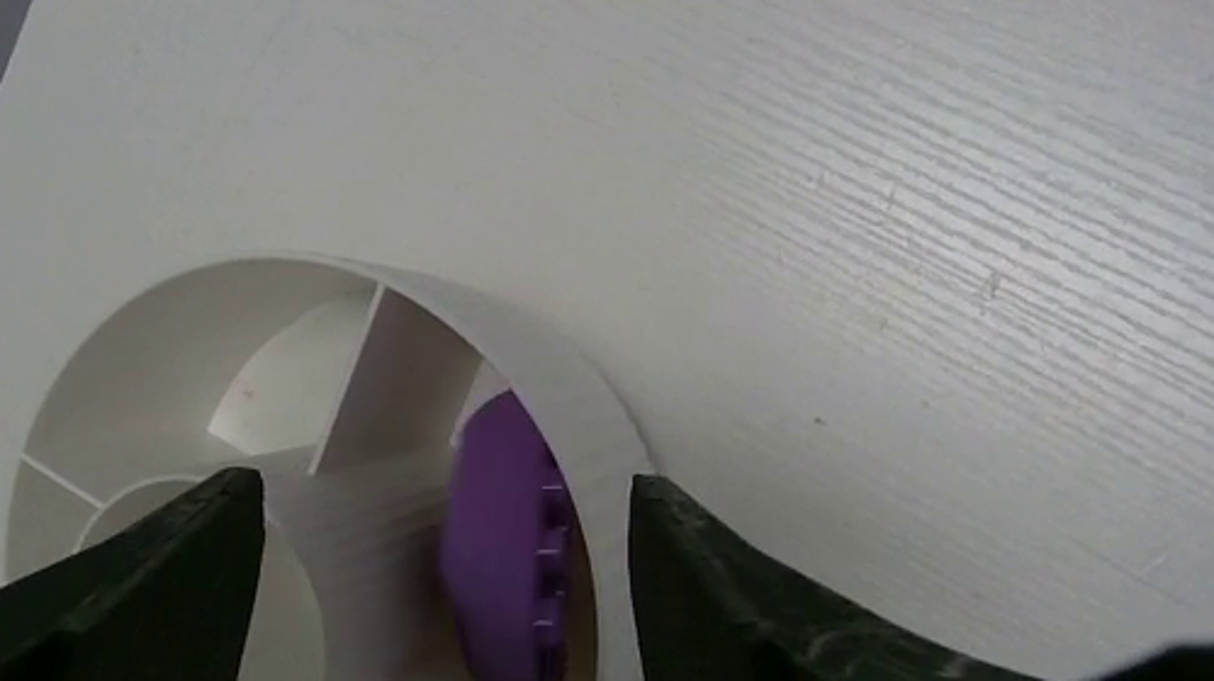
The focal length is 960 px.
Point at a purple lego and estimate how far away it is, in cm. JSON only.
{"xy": [504, 575], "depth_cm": 19.1}
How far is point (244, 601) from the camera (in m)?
0.141
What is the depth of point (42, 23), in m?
0.342
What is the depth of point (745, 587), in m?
0.096
